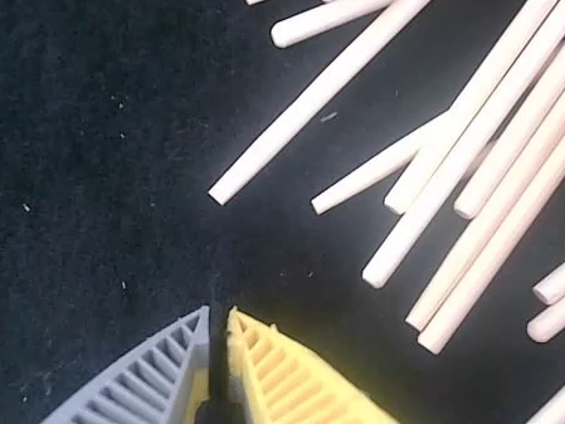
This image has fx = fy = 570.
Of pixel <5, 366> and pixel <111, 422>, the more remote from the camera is pixel <5, 366>.
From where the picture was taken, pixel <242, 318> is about 12.6 cm away.
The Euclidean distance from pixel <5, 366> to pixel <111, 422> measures 6.2 cm.
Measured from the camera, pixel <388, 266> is 13.5 cm away.
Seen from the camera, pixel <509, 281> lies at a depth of 13.7 cm.
